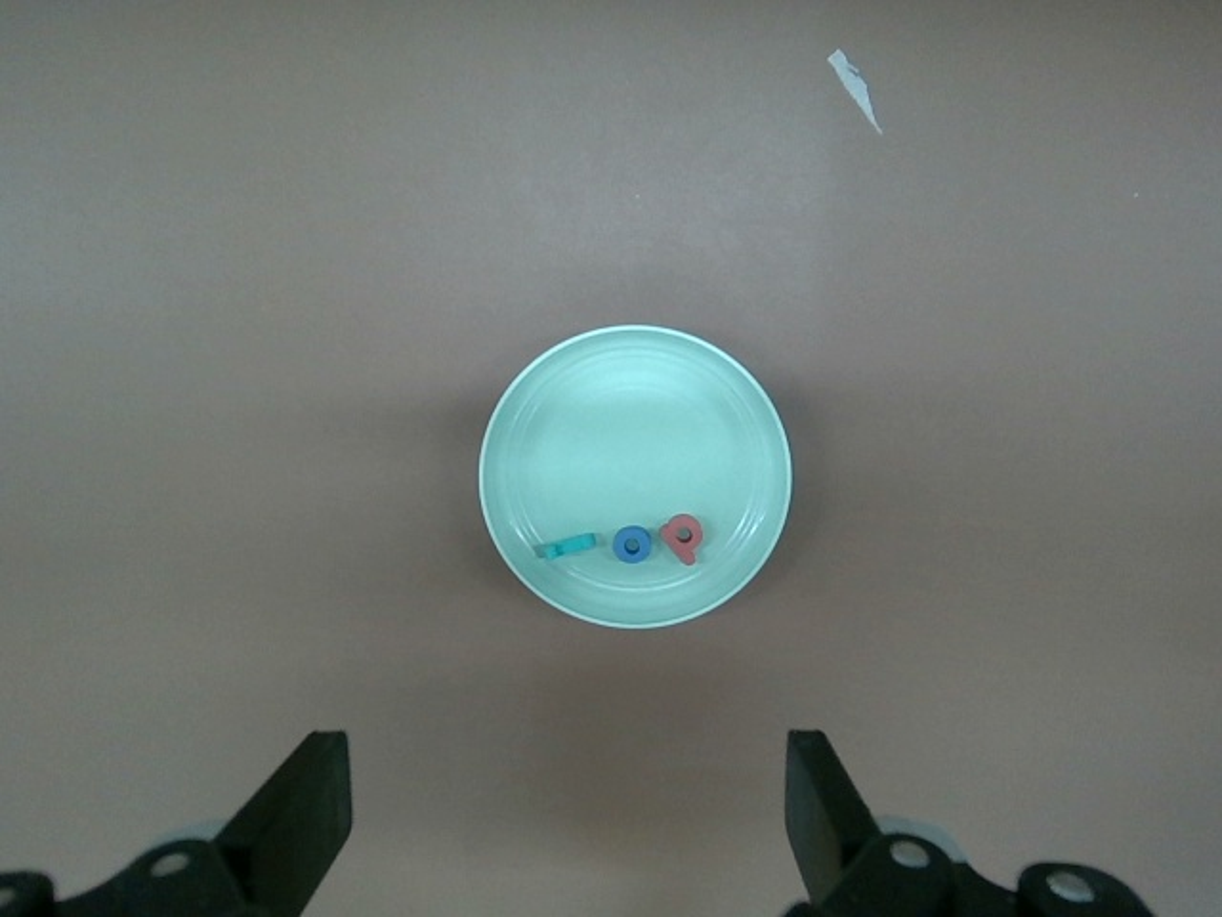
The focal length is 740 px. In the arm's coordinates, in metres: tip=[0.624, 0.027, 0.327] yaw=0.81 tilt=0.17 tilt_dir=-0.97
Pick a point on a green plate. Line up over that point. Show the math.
Green plate: at (634, 425)
Going straight down, the gripper lands at: (618, 433)
Gap right in the image ≈ 0.011 m
Gap up in the image ≈ 0.006 m
Image right, in the arm's axes = (cos(yaw), sin(yaw)) = (cos(0.81), sin(0.81)) = (0.689, 0.724)
Image up, in the arm's axes = (-sin(yaw), cos(yaw)) = (-0.724, 0.689)
Move = gap right * image right + gap up * image up = 0.011 * (0.689, 0.724) + 0.006 * (-0.724, 0.689) = (0.003, 0.012) m
Target = tip + move = (0.624, 0.027) + (0.003, 0.012) = (0.627, 0.039) m
Length of the move = sqrt(0.003^2 + 0.012^2) = 0.012 m
Lined up before moving (within 0.02 m)? 0.012 < 0.02, so yes
